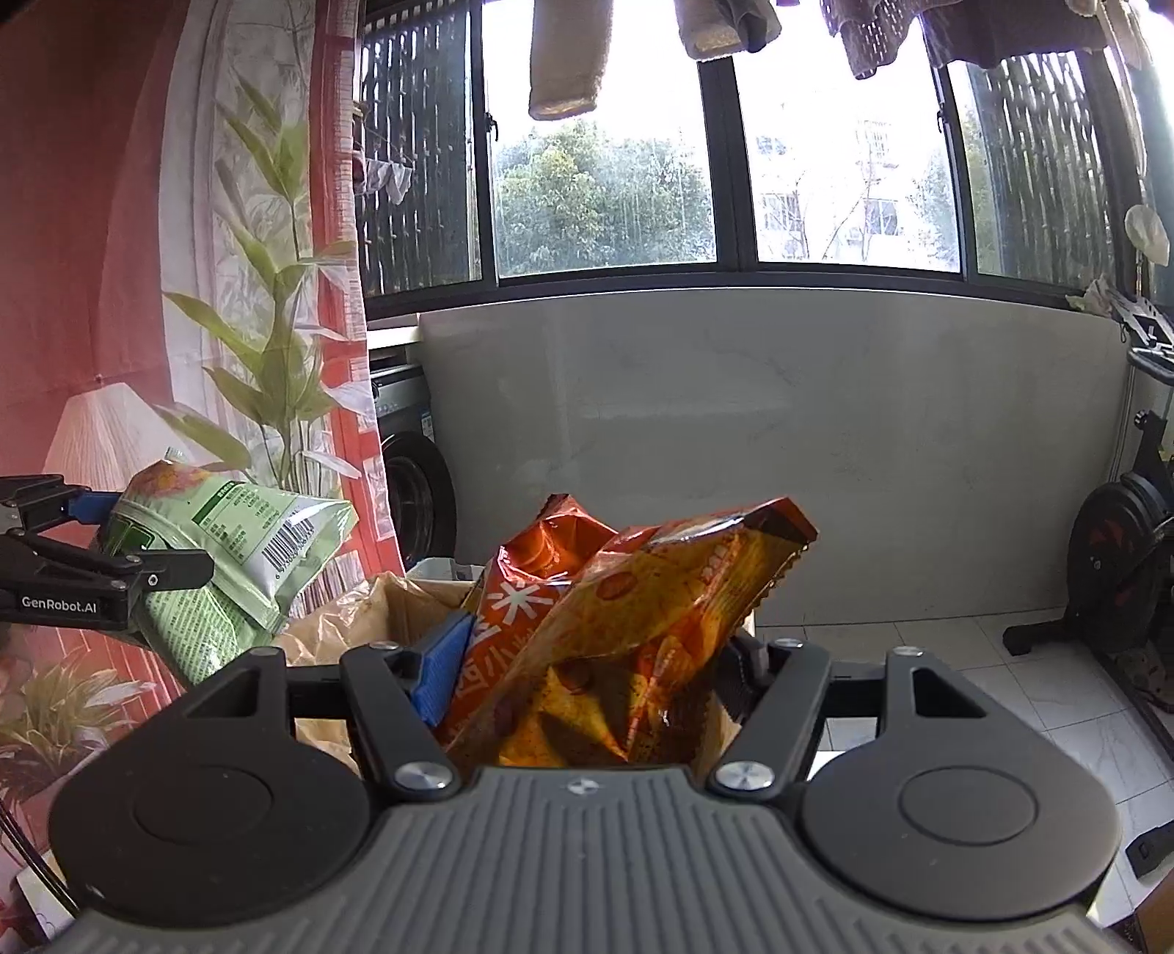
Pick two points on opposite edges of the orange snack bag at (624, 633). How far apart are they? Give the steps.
Real size ≈ 3.8 cm
Opposite edges: (568, 589), (709, 700)
Size in pixels = sqrt((709 - 568)^2 + (700 - 589)^2) = 179 px
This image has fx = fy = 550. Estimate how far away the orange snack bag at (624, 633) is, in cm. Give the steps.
Depth = focal length * real size / size in pixels = 550 * 3.8 / 179 = 11.7 cm
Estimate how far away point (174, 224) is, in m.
0.474
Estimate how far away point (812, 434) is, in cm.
137.1
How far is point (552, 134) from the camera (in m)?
1.406
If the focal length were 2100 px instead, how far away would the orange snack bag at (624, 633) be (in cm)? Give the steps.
Depth = focal length * real size / size in pixels = 2100 * 3.8 / 179 = 44.6 cm
